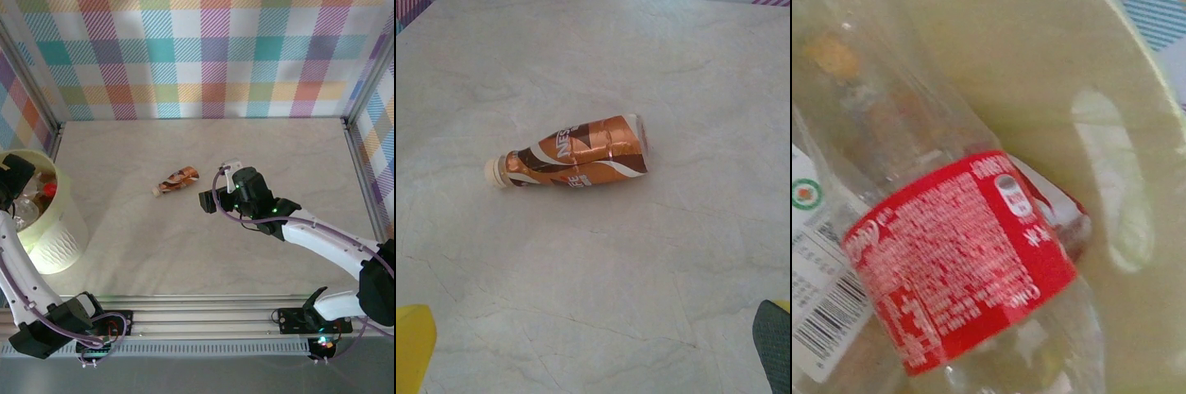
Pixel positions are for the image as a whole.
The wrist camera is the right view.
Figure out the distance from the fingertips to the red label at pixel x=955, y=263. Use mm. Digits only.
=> 24
